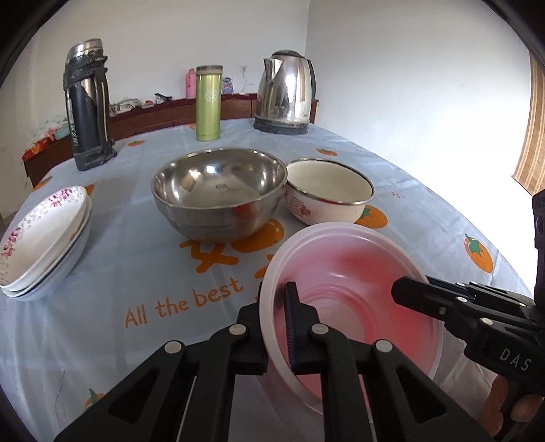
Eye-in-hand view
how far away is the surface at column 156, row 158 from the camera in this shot 35.3 centimetres
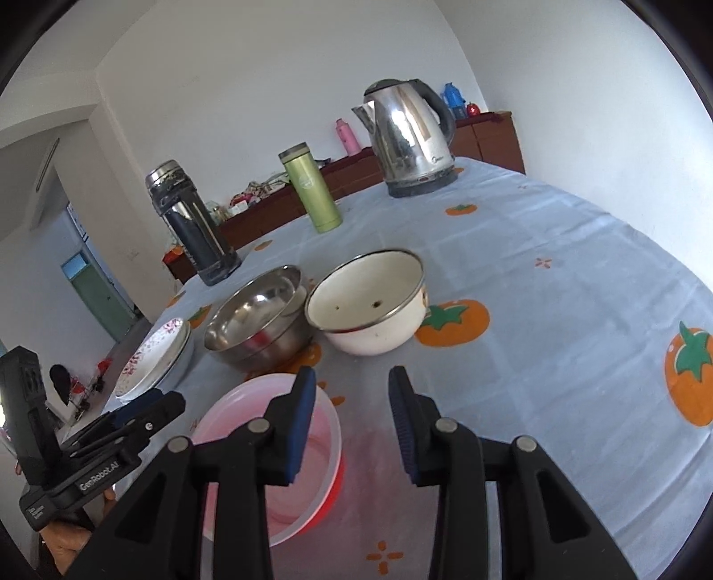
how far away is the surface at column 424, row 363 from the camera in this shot 19.4 centimetres
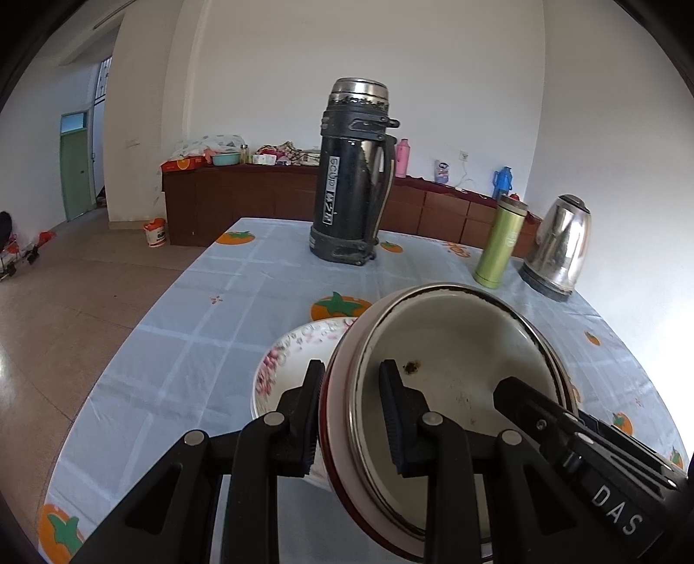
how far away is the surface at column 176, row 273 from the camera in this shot 186.5 centimetres
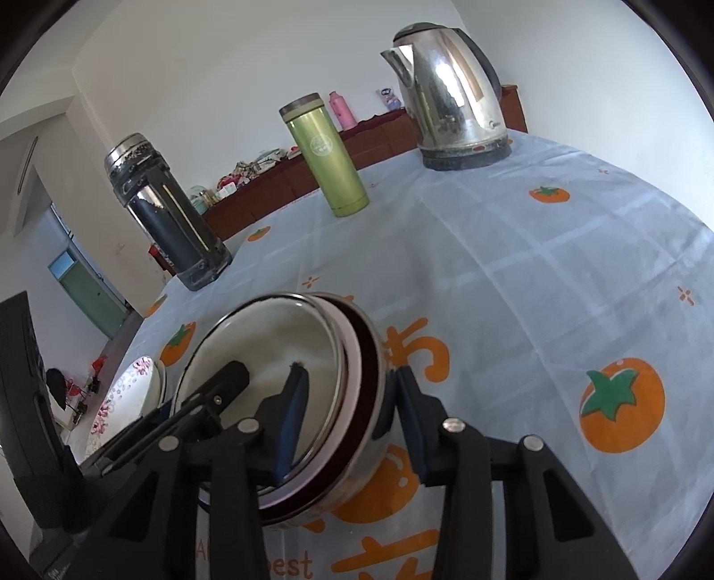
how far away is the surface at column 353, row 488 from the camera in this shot 9.0 centimetres
